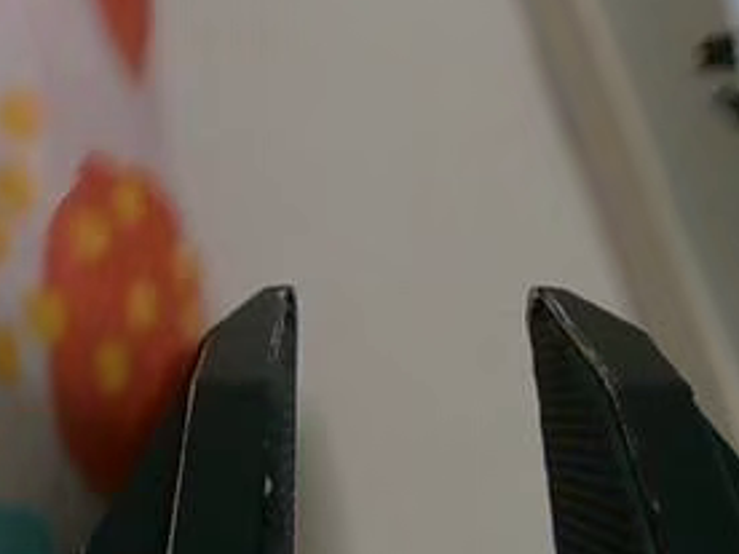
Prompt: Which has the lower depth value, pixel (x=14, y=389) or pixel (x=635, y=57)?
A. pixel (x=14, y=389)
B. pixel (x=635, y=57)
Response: A

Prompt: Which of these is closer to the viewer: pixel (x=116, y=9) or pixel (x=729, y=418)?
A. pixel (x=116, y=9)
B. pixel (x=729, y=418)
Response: A

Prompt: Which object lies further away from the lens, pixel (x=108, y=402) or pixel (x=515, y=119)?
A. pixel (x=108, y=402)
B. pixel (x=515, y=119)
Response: B

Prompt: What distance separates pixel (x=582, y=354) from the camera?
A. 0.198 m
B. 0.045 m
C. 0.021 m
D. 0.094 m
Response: D

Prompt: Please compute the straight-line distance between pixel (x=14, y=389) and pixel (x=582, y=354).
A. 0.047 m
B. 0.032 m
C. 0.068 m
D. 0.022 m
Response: A

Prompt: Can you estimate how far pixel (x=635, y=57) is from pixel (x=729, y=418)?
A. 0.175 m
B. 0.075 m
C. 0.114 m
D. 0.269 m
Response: B

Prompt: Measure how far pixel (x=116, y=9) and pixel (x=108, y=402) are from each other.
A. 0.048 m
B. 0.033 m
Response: A

